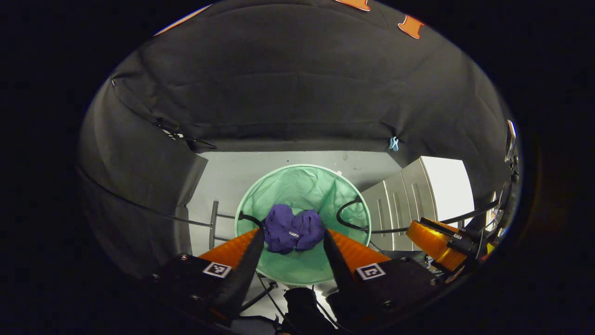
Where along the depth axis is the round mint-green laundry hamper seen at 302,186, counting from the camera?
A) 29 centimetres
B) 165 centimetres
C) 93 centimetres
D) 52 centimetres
D
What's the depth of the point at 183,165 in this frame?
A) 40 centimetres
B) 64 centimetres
B
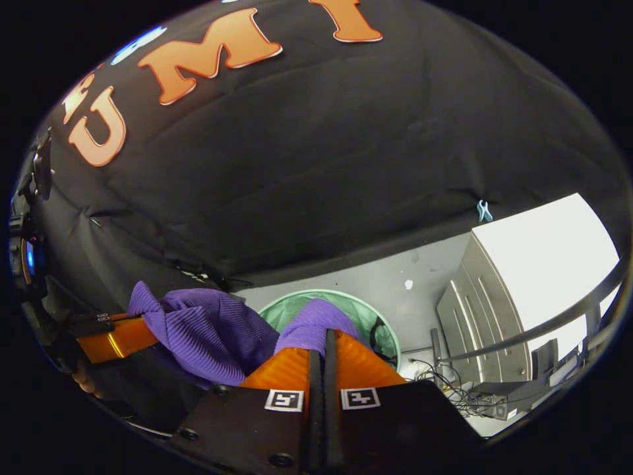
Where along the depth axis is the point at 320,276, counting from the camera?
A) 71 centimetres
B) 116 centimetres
B
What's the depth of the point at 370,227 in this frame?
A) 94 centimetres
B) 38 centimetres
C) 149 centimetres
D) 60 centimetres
A
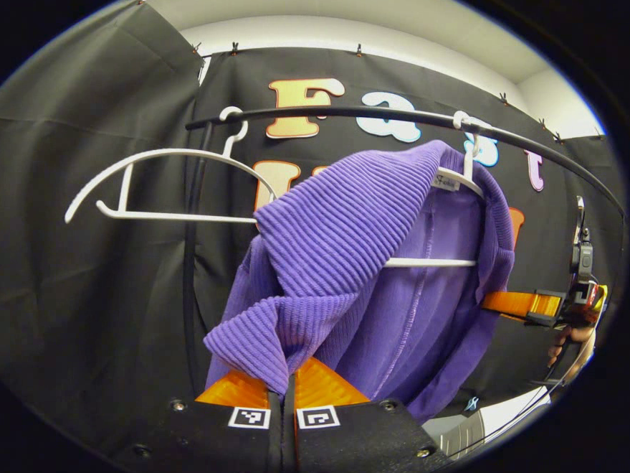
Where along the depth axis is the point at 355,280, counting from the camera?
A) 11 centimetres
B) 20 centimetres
A
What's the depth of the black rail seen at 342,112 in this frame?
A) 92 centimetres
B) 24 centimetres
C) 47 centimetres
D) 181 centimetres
B
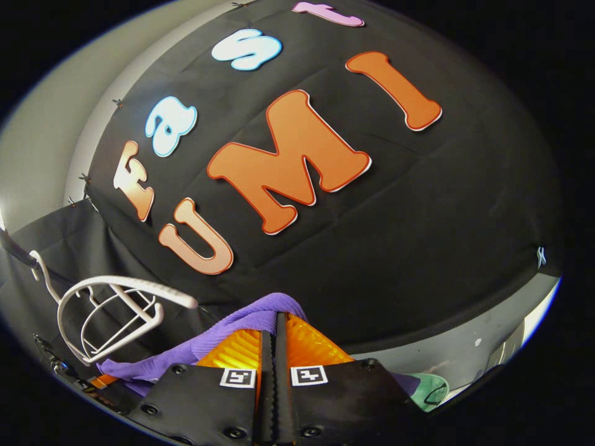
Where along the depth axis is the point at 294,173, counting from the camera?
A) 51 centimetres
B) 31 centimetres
A
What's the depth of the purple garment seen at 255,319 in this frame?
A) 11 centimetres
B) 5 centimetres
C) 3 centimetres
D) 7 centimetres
A
